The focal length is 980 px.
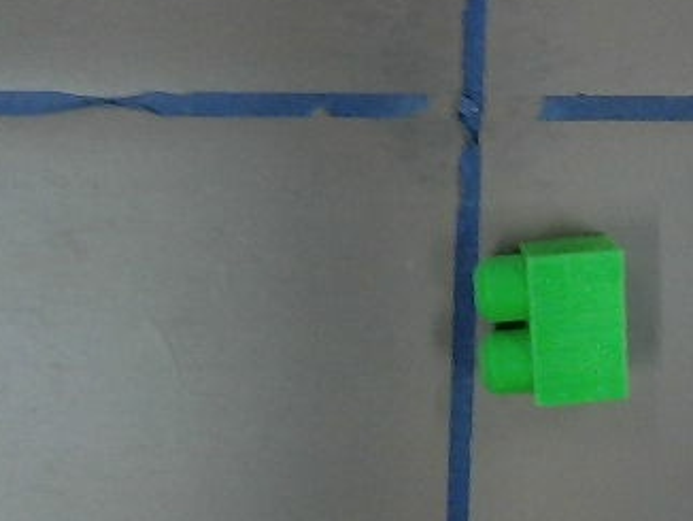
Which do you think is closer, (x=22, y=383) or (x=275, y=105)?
(x=275, y=105)

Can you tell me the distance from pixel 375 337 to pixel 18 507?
6.96 inches

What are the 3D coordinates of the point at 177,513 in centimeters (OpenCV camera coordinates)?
(-7.5, 11.3, 44.4)

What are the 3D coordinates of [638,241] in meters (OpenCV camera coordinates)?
(0.123, -0.008, 0.404)

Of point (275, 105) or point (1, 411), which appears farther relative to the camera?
point (1, 411)

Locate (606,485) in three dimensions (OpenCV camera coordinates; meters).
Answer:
(0.116, 0.101, 0.429)

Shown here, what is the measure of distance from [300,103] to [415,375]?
0.125m

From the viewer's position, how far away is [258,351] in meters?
0.425

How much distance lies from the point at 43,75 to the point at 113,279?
0.086 m

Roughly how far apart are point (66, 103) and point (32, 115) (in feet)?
0.049

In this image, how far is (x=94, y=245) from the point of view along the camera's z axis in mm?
419

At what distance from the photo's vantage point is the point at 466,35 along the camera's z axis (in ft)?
1.282

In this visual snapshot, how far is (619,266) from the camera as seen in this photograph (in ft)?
1.230

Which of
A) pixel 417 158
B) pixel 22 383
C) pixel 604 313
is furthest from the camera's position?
pixel 22 383

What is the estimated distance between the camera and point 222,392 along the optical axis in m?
0.430

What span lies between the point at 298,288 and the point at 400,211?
5.4 centimetres

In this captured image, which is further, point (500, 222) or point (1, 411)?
point (1, 411)

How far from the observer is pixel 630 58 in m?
0.388

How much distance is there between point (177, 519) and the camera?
17.51 inches

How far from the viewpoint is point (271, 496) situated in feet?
1.443

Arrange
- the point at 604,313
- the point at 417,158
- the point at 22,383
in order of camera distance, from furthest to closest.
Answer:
1. the point at 22,383
2. the point at 417,158
3. the point at 604,313

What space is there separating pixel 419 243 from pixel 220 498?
0.146m

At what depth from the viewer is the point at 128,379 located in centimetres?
43.1
